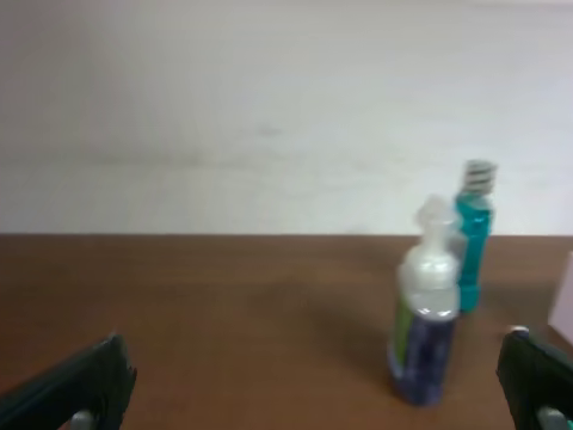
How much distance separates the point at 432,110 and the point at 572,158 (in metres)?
0.252

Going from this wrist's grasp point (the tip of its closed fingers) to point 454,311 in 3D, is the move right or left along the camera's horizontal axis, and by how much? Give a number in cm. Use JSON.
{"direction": "right", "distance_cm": 12.9}

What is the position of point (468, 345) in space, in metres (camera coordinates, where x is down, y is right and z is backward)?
(0.140, 0.195, -0.398)

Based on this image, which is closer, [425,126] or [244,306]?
[244,306]

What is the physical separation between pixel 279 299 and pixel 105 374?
1.333 feet

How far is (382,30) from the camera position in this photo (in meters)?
0.533

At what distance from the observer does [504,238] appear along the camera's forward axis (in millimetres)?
634

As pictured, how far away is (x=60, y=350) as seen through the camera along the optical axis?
412 mm

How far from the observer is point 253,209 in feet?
2.118

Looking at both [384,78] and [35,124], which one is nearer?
[384,78]

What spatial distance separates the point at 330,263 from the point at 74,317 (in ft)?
1.074

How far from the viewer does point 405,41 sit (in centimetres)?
53.7

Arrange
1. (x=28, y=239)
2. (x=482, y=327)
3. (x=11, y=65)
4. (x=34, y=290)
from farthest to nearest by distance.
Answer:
(x=28, y=239) → (x=11, y=65) → (x=34, y=290) → (x=482, y=327)

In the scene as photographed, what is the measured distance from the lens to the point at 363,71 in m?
0.555

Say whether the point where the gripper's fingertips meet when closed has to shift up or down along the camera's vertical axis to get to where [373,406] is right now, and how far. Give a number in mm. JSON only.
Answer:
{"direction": "down", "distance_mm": 134}

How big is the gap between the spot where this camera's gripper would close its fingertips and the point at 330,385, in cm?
29.3

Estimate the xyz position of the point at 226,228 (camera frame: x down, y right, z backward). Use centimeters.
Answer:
(2.3, -9.9, -66.1)

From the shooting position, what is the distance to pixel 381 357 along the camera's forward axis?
38.8 cm

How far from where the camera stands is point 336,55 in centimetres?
54.8

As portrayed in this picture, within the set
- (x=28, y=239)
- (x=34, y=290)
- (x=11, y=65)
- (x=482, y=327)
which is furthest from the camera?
(x=28, y=239)

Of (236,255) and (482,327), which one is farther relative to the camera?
(236,255)

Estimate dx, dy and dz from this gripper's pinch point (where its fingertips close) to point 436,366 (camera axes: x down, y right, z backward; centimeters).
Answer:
(9.4, 12.0, -22.2)

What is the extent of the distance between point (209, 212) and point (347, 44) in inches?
13.20

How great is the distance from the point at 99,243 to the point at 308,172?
0.351 metres

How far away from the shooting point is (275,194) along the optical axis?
0.634 metres

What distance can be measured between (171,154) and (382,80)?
0.339 meters

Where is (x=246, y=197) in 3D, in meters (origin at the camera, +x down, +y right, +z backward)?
(-0.028, -0.063, -0.637)
